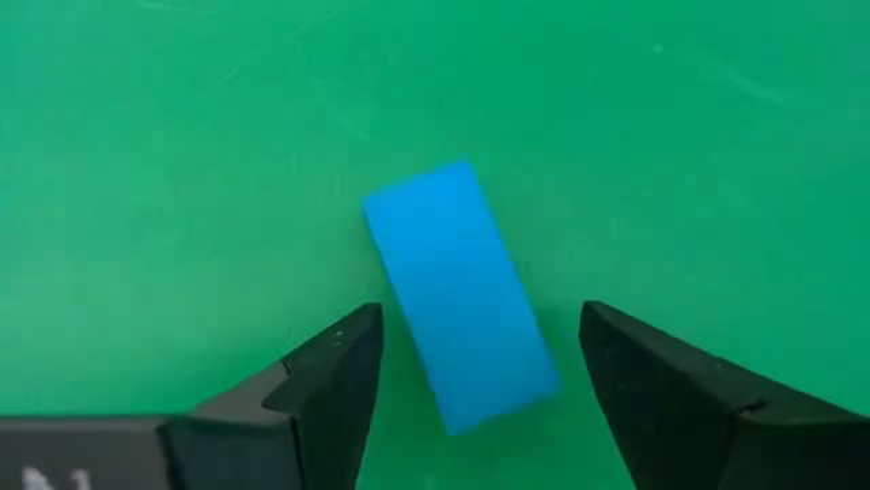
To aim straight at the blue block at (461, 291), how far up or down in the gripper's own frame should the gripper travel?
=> Up 1.1 centimetres.
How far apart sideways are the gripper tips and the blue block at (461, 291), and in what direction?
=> Left 0.5 centimetres.
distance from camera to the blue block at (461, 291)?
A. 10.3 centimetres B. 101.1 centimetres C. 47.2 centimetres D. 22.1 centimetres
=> A
